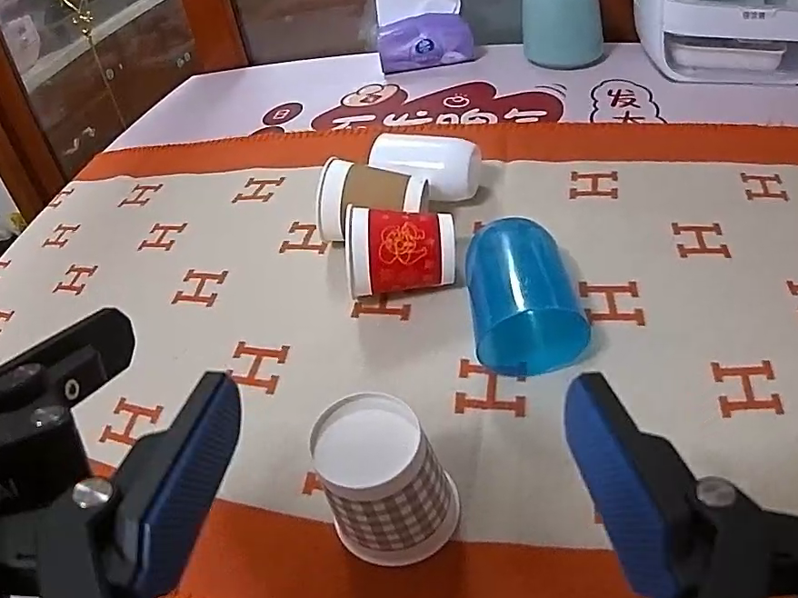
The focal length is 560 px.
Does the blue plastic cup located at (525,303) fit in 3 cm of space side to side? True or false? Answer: False
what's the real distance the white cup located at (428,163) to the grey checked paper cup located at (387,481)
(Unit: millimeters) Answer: 309 mm
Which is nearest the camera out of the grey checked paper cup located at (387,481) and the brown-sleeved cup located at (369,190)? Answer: The grey checked paper cup
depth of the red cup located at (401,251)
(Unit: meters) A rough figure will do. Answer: 0.40 m
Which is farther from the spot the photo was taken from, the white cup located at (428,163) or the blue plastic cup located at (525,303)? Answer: The white cup
